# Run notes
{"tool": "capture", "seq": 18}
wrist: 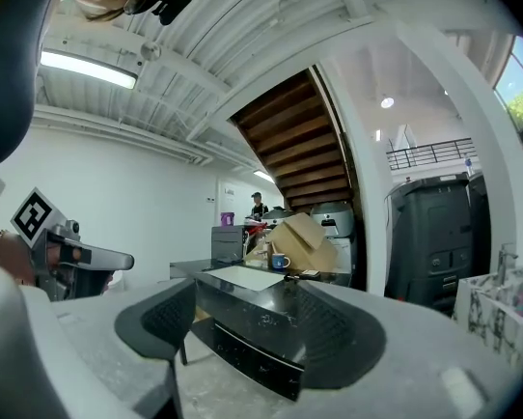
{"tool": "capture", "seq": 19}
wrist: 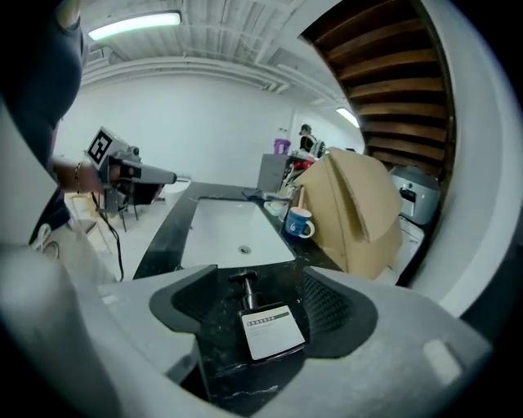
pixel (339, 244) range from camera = 1 foot
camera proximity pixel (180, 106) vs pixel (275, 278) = Pixel (275, 278)
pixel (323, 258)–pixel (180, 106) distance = 10 feet
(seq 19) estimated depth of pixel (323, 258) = 1 foot
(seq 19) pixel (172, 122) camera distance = 6 feet
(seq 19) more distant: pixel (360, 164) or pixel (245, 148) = Pixel (245, 148)
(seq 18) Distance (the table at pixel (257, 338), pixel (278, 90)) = 8 feet
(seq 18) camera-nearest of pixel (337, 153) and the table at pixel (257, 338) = The table at pixel (257, 338)
